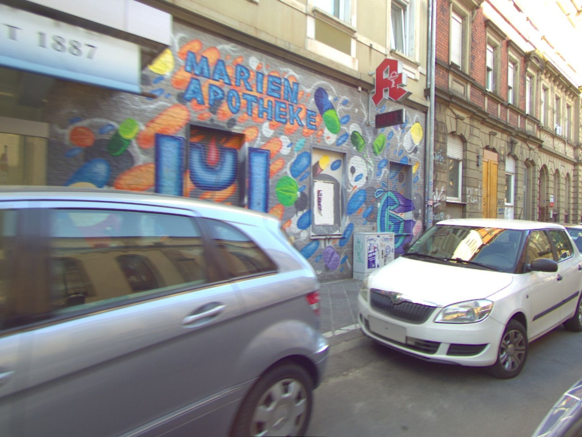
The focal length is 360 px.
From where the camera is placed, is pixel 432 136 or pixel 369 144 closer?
pixel 369 144

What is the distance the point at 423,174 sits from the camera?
32.3 feet

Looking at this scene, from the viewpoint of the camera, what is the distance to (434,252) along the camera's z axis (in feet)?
14.8

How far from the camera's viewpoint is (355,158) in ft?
26.2

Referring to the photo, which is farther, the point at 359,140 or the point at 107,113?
the point at 359,140

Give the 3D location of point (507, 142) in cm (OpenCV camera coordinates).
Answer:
(818, -275, 1371)

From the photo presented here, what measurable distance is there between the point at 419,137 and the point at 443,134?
3.77 ft

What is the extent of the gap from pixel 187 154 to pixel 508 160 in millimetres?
13028

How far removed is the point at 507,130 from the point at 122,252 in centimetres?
1481

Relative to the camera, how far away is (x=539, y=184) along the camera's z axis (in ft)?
53.4

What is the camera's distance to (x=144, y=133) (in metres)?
5.01

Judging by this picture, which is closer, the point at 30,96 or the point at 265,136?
the point at 30,96

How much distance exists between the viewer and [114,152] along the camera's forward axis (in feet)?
15.6

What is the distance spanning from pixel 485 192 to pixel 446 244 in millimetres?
8252

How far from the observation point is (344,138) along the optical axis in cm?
773

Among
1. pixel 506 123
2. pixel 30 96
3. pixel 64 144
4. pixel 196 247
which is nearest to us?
pixel 196 247

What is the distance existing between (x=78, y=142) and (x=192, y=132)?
165 centimetres

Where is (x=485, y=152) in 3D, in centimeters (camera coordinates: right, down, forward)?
(672, -217, 1253)

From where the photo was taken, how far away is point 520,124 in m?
14.4

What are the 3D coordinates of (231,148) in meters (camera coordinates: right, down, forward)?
(-1.02, -1.15, 6.11)

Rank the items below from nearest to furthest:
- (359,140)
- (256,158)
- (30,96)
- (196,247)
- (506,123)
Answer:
(196,247) < (30,96) < (256,158) < (359,140) < (506,123)

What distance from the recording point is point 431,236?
4.98 meters

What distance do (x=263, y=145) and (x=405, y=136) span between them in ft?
14.8
